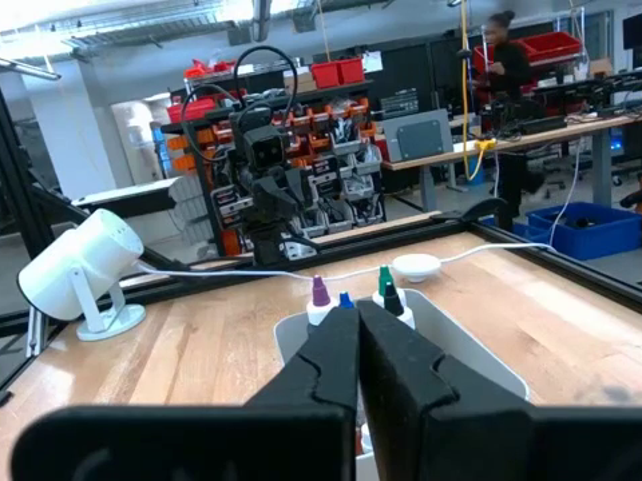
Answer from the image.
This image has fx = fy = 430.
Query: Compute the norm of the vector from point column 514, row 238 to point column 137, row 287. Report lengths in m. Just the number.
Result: 0.642
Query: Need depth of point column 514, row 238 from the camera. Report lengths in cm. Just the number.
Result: 68.0
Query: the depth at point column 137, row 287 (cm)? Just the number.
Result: 76.7
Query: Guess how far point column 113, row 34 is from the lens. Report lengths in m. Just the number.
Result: 4.074
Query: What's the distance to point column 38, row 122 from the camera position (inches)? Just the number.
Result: 172.3
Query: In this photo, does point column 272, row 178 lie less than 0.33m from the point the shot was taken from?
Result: No
